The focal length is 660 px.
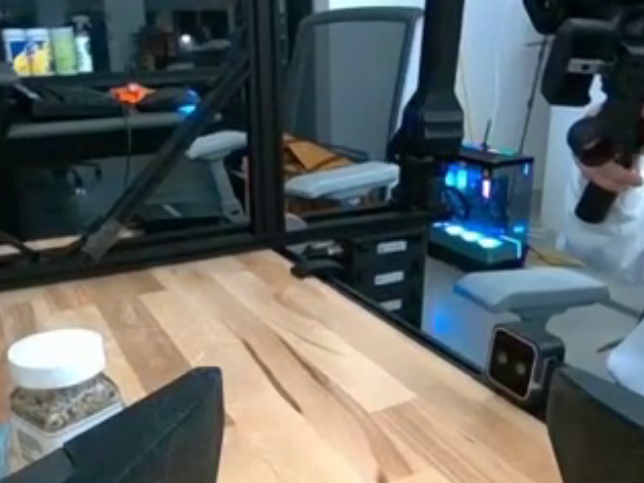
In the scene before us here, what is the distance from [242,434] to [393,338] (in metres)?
0.18

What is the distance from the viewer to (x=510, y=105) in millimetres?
2420

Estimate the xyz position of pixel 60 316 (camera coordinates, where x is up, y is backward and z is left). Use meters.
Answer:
(-0.073, -0.634, 0.254)

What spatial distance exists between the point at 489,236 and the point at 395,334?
4.095 feet

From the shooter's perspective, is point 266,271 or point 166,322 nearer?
point 166,322

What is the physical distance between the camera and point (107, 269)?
748mm

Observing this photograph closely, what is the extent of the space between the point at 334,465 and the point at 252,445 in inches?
2.27

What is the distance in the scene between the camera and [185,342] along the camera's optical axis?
573 millimetres

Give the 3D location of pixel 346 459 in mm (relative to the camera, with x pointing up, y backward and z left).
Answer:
(-137, -409, -15)

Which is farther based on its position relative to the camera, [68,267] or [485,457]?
[68,267]

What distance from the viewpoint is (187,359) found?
0.54 m

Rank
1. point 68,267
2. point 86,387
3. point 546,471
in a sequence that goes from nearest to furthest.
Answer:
point 86,387
point 546,471
point 68,267

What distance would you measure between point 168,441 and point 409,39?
125.8cm

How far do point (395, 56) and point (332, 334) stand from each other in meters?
0.83

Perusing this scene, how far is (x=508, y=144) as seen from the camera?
2.46 meters

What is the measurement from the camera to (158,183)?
756 millimetres

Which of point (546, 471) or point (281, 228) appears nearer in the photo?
point (546, 471)

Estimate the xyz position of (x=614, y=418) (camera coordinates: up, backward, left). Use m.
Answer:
(-0.022, -0.081, -0.036)

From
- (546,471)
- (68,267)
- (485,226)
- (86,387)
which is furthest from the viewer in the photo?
(485,226)

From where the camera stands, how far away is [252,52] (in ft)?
2.47

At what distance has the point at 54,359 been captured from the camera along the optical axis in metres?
0.31

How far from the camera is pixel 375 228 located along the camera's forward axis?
0.79 metres

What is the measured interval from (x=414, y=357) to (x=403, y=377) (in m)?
0.04
